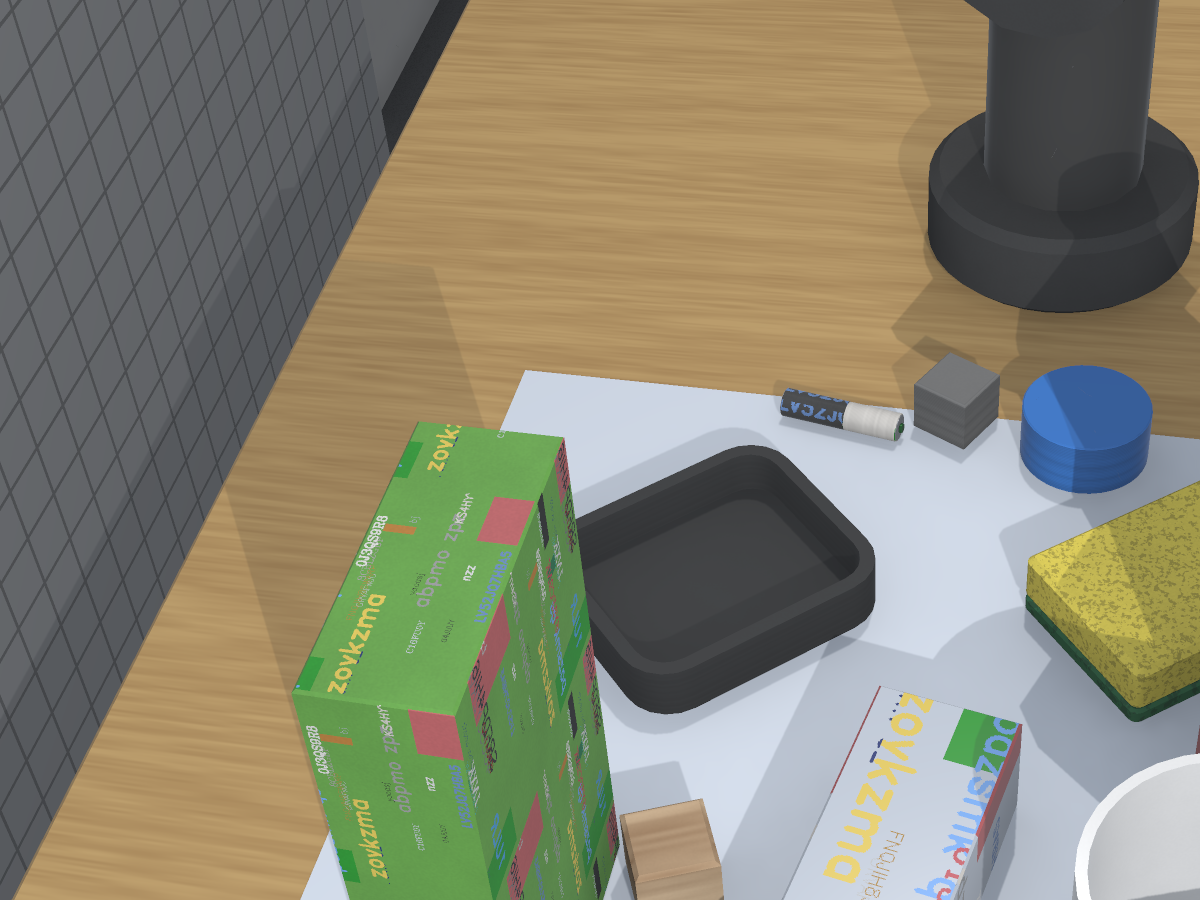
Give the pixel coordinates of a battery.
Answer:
(842, 414)

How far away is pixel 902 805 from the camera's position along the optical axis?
61.0 centimetres

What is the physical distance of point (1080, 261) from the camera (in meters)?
0.80

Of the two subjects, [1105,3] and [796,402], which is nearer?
[1105,3]

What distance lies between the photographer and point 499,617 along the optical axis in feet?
1.65

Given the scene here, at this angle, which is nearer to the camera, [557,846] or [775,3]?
[557,846]

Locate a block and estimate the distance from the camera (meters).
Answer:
(672, 853), 0.622 meters

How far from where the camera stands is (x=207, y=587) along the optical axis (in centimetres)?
75.5

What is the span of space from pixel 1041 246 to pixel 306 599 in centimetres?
29.9

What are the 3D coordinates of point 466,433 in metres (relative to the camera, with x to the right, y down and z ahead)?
(-0.034, -0.004, 0.546)

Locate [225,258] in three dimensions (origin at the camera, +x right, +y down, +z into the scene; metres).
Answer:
(-0.195, -0.100, 1.126)

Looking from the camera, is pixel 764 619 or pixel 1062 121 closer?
pixel 764 619

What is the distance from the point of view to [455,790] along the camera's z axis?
19.58 inches

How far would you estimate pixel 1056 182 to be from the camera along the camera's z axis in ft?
2.63

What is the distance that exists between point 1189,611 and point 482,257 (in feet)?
1.10

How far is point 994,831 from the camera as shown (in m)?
0.62

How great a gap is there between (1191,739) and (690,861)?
6.54 inches

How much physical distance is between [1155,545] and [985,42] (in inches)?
13.45

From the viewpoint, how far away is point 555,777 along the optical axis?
0.57 meters
